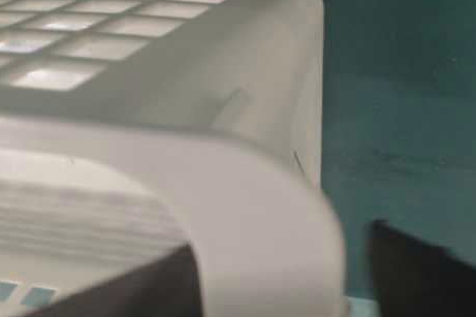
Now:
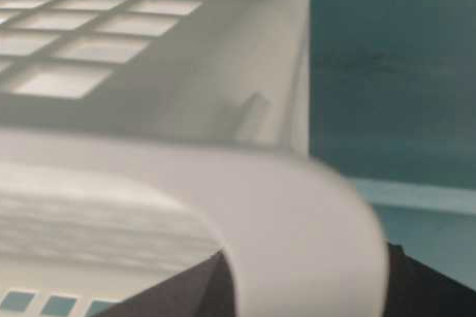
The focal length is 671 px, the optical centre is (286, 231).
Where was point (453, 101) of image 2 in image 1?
[472, 215]
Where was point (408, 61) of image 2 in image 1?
[410, 168]
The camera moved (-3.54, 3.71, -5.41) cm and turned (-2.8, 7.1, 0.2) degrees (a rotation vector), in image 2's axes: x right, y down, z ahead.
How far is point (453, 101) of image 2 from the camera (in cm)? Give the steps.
Match in image 1: (472, 215)
Lens distortion: small
Without the rotation = (472, 215) rotated by (2.8, -7.1, -0.2) degrees = (385, 182)
Parallax in y = 182 − 101 = 81 px
Pixels from centre = 182 − 231 = -49 px
Depth = (focal length × move down − pixels from centre × move ahead) ÷ parallax = (671 × 3.71 − (-49) × (-5.41)) ÷ 81 = (2489.41 − 265.09) ÷ 81 = 2224.32 ÷ 81 = 27.5 cm
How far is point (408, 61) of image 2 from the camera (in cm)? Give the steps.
Match in image 1: (410, 168)
Lens distortion: small
Without the rotation = (410, 168) rotated by (2.8, -7.1, -0.2) degrees = (326, 136)
Parallax in x = 326 − 408 = -82 px
Pixels from centre = 326 − 286 = 40 px
Depth = (focal length × move right − pixels from centre × move ahead) ÷ parallax = (671 × (-3.54) − 40 × (-5.41)) ÷ (-82) = (-2375.34 − (-216.4)) ÷ (-82) = -2158.94 ÷ (-82) = 26.3 cm
